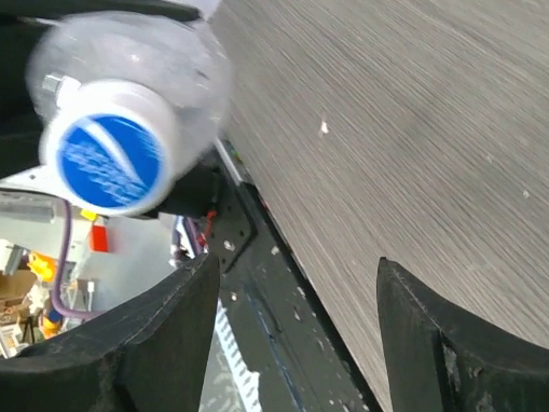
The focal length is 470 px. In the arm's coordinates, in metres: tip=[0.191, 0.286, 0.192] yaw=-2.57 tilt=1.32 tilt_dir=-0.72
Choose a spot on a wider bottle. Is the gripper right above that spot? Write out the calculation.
Wider bottle: pixel (109, 85)
Spot straight below the gripper: (531, 310)
Offset right in the image ≈ 0.005 m (measured parallel to the ground, though from here the point appears left of the landing spot)
Offset up in the image ≈ 0.035 m
Image right, in the arm's axes = (cos(yaw), sin(yaw)) = (cos(-2.57), sin(-2.57)) = (-0.841, -0.541)
Image up, in the arm's axes = (-sin(yaw), cos(yaw)) = (0.541, -0.841)
Move = offset right * image right + offset up * image up = 0.005 * (-0.841, -0.541) + 0.035 * (0.541, -0.841) = (0.015, -0.032) m
Target = tip + move = (0.191, 0.286) + (0.015, -0.032) = (0.206, 0.254) m
Distance to move = sqrt(0.015^2 + (-0.032)^2) = 0.035 m
Lined up (within 0.02 m)? 0.035 >= 0.02, so no
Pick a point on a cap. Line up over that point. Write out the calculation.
Cap: pixel (109, 137)
Spot straight below the gripper: (531, 310)
Offset right in the image ≈ 0.009 m (measured parallel to the ground, though from here the point appears left of the landing spot)
Offset up in the image ≈ 0.019 m
Image right, in the arm's axes = (cos(yaw), sin(yaw)) = (cos(-2.57), sin(-2.57)) = (-0.841, -0.541)
Image up, in the arm's axes = (-sin(yaw), cos(yaw)) = (0.541, -0.841)
Move = offset right * image right + offset up * image up = 0.009 * (-0.841, -0.541) + 0.019 * (0.541, -0.841) = (0.003, -0.021) m
Target = tip + move = (0.191, 0.286) + (0.003, -0.021) = (0.194, 0.265) m
Distance to move = sqrt(0.003^2 + (-0.021)^2) = 0.021 m
Lined up already (within 0.02 m)? 0.021 >= 0.02, so no
